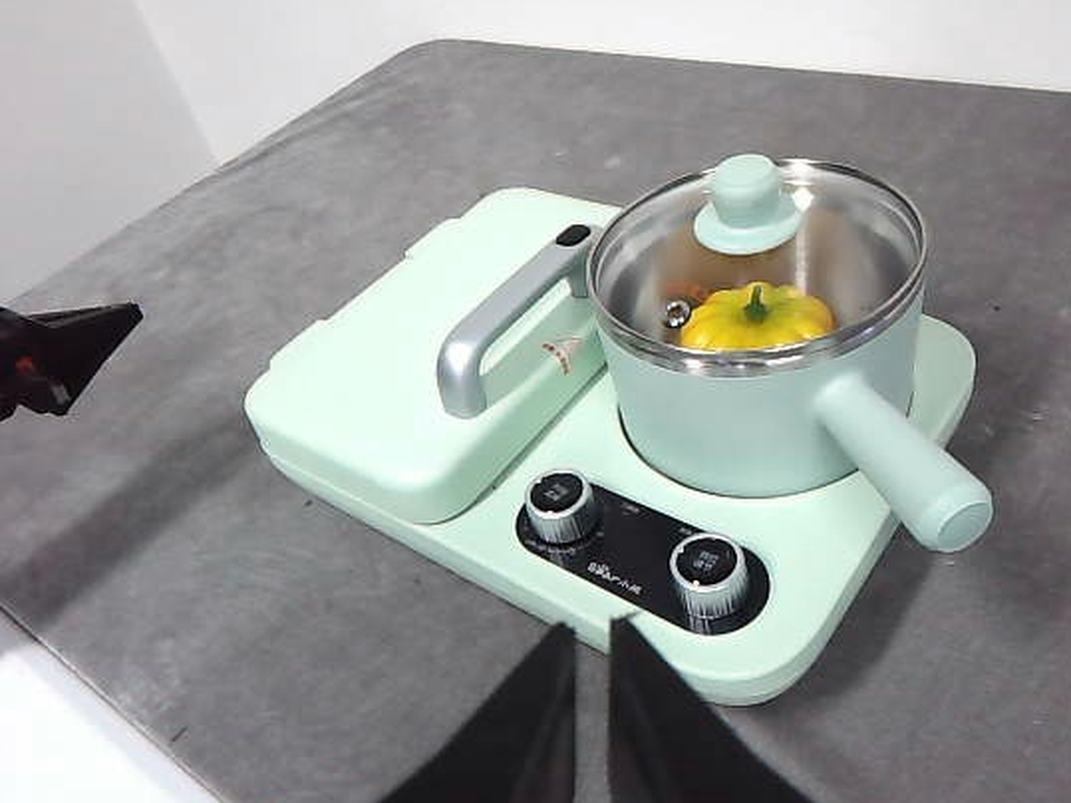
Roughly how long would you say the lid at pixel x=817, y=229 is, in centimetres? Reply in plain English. Probably 15.2 cm.
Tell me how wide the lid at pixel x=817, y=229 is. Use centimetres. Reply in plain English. 9.5 cm or so.
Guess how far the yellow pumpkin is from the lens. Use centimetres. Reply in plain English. Roughly 44.2 cm from the viewpoint.
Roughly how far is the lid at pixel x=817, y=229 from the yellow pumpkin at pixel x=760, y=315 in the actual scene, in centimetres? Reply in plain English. Roughly 5.1 cm.
